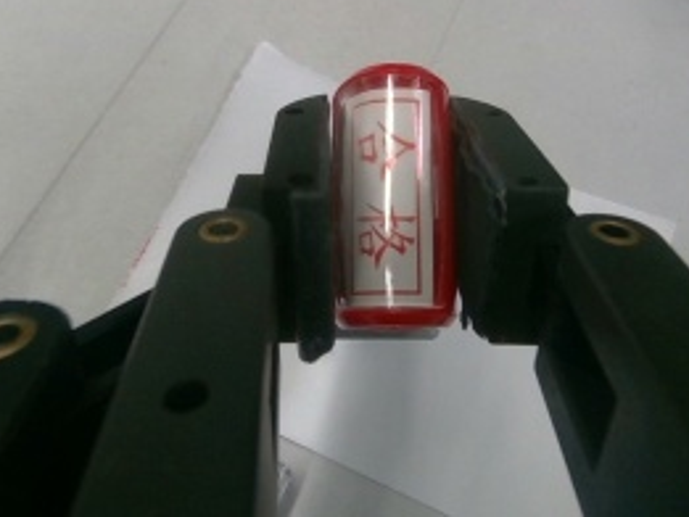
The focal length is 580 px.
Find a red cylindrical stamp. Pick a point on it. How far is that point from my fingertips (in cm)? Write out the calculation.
Where the fingertips would meet: pixel (374, 175), depth ≈ 10.8 cm
Red cylindrical stamp: pixel (392, 162), depth ≈ 10.2 cm
Forward = object depth - fingertip depth = 10.2 - 10.8 = -0.6 cm
Right of the fingertips ≈ 0.3 cm
Down from the fingertips ≈ -0.2 cm
Distance = √(forward² + right² + down²) = √((-0.6)² + 0.3² + (-0.2)²) = 0.7 cm
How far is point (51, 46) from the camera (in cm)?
19.6
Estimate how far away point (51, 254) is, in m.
0.169
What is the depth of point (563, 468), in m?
0.156
